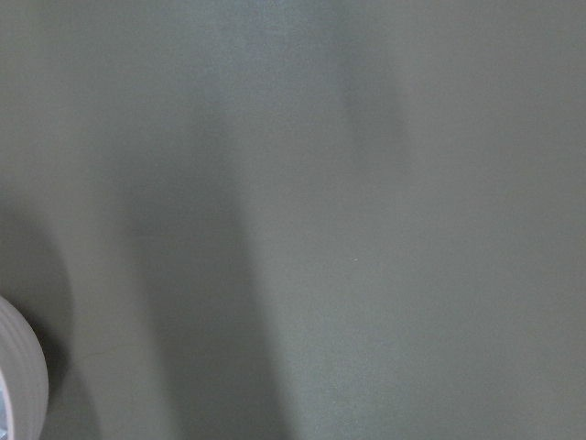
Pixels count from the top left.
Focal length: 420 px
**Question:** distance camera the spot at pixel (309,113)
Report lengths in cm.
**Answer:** Estimated at 33.4 centimetres.

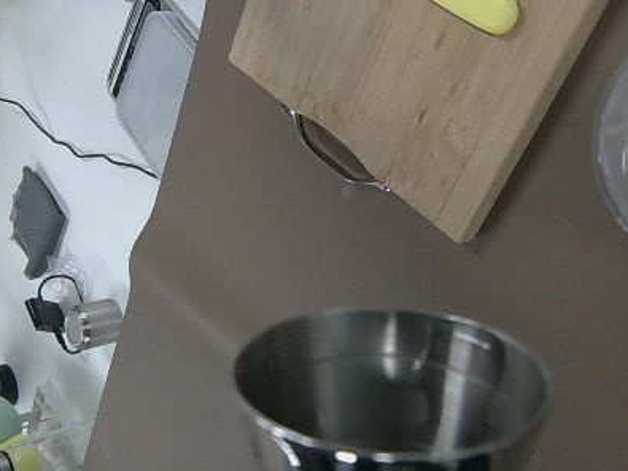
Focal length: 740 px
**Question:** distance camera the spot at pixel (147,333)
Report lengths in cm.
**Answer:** Estimated at 71.1 centimetres.

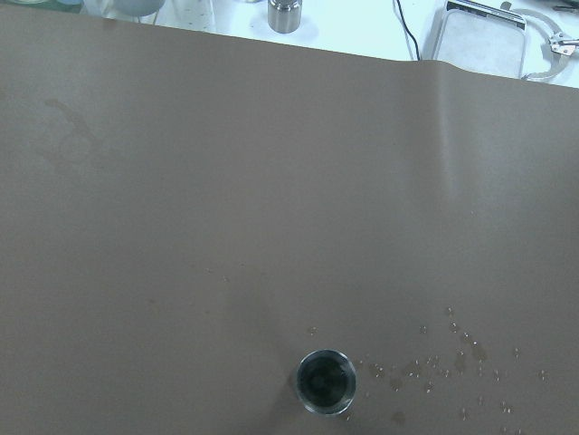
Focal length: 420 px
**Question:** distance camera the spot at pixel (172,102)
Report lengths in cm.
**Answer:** Estimated at 53.9 centimetres.

